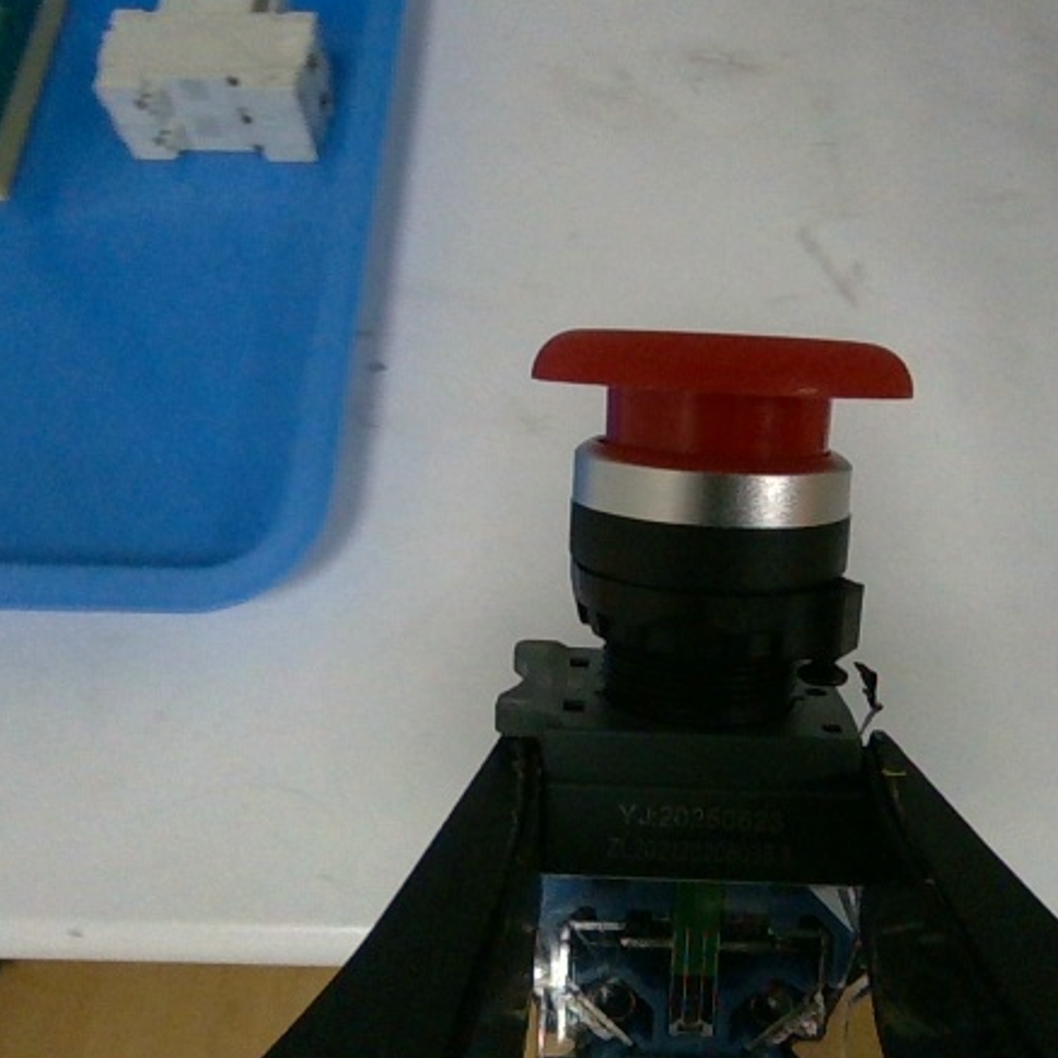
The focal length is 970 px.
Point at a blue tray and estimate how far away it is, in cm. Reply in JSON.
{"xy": [114, 416], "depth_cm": 32.9}
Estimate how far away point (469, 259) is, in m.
0.36
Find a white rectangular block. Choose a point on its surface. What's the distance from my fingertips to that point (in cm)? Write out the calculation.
Where the fingertips would meet: pixel (680, 729), depth ≈ 10.2 cm
White rectangular block: pixel (211, 83), depth ≈ 35.1 cm
Forward = object depth − fingertip depth = 35.1 − 10.2 = 24.9 cm
Right of the fingertips ≈ -15.0 cm
Down from the fingertips ≈ -18.4 cm
Straight-line distance = √(forward² + right² + down²) = √(24.9² + (-15.0)² + (-18.4)²) = 34.4 cm
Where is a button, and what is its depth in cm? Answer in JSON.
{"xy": [711, 537], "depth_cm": 8.9}
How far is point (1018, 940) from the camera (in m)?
0.07
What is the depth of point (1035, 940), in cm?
7.1
